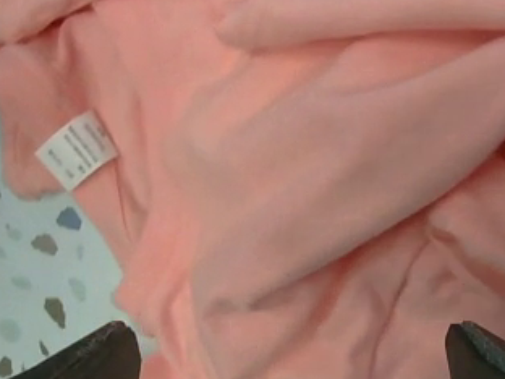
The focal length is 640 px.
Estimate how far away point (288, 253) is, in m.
0.198
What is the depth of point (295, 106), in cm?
19.3
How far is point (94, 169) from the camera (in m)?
0.299
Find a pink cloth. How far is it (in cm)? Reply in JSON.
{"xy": [410, 94], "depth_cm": 16.3}
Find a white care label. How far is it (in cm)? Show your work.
Position in the image: (80, 148)
Endpoints: (51, 171), (104, 130)
Size in the image = sqrt((104 - 51)^2 + (171 - 130)^2) = 67 px
Physical size: about 3.3 cm
Distance = focal length * physical size / size in the image = 640 * 3.3 / 67 = 31.5 cm
